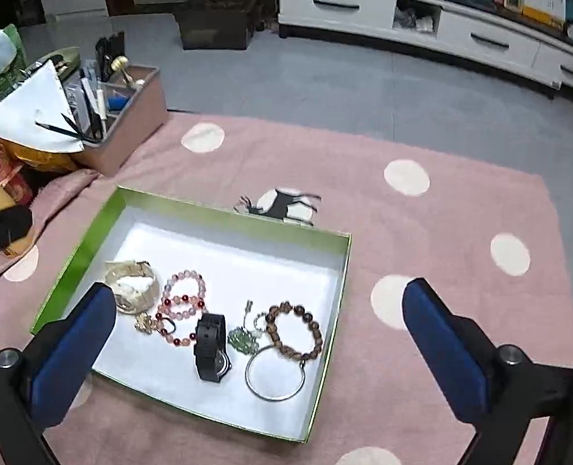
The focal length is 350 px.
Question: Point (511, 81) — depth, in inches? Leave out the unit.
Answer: 60.4

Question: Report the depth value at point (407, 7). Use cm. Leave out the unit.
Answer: 143.1

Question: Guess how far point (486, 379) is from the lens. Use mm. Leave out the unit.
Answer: 70

